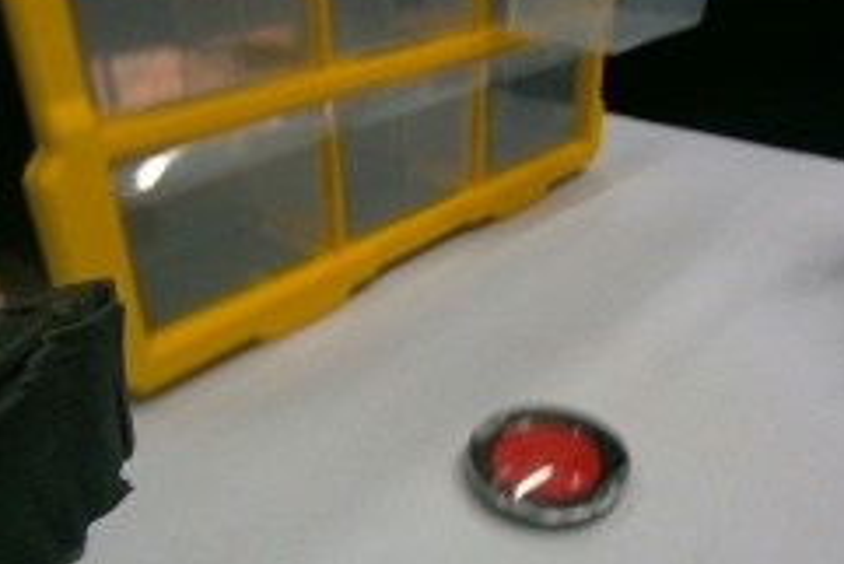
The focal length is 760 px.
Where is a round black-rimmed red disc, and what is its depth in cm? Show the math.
Position in the image: (548, 460)
Opposite edges: (467, 465), (628, 465)
Span in pixels = 628 - 467 = 161 px
Physical span ≈ 6.0 cm
Depth = focal length * physical span / span in pixels = 760 * 6.0 / 161 = 28.3 cm
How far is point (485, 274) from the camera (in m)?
0.434
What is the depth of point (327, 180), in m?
0.386
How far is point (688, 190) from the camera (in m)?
0.540
